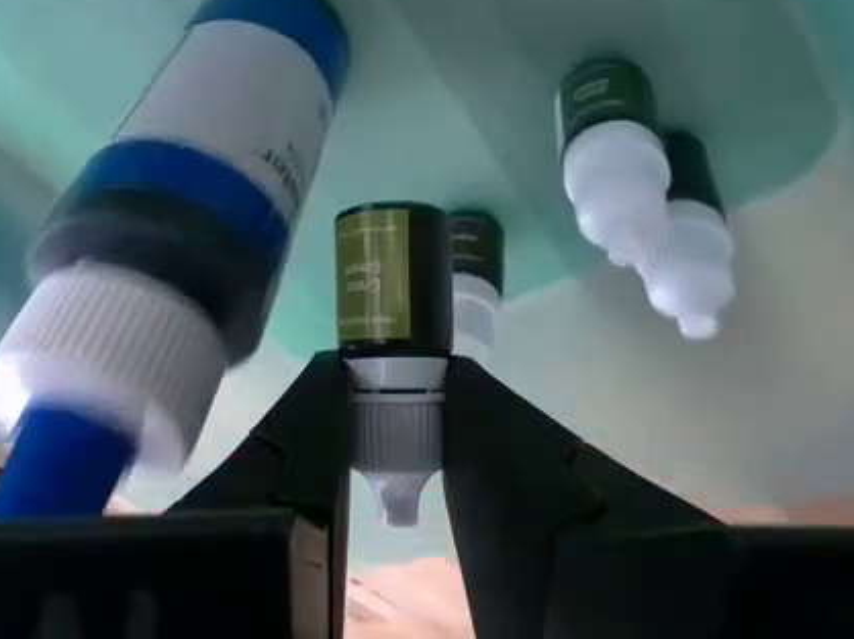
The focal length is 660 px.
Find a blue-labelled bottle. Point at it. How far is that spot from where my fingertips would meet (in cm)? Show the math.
Where the fingertips would meet: at (414, 393), depth: about 11.0 cm
Blue-labelled bottle: at (168, 231), depth: about 8.9 cm
Ahead = object depth - fingertip depth = 8.9 - 11.0 = -2.1 cm
Right of the fingertips: about -3.5 cm
Down from the fingertips: about -2.5 cm
Total distance = sqrt(ahead^2 + right^2 + down^2) = sqrt((-2.1)^2 + (-3.5)^2 + (-2.5)^2) = 4.8 cm
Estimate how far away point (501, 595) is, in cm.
7.5
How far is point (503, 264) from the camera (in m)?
0.173
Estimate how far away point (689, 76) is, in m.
0.136
